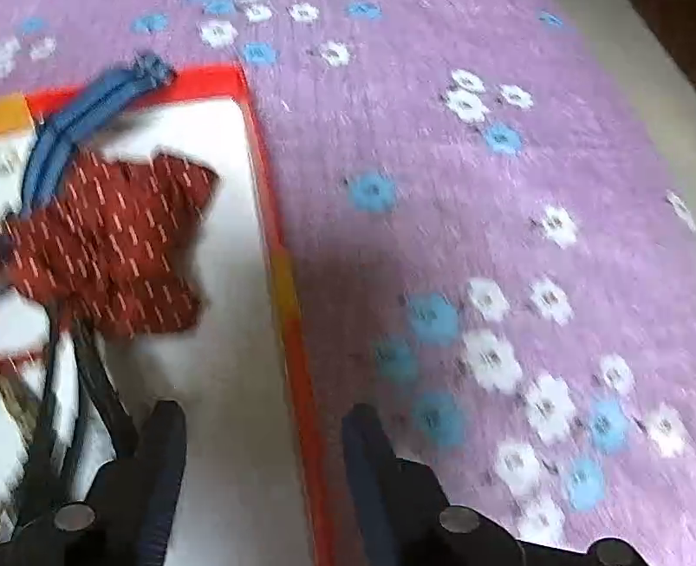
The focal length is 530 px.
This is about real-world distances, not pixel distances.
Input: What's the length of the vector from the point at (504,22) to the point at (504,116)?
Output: 4.2 in
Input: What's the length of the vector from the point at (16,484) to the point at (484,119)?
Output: 11.0 in
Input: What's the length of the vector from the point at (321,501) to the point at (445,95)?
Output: 8.7 in
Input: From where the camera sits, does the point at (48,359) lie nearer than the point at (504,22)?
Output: yes
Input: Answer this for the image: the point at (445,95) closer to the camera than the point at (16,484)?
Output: no
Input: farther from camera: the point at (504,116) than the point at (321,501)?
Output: yes
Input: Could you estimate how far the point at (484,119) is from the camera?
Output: 10.9 in
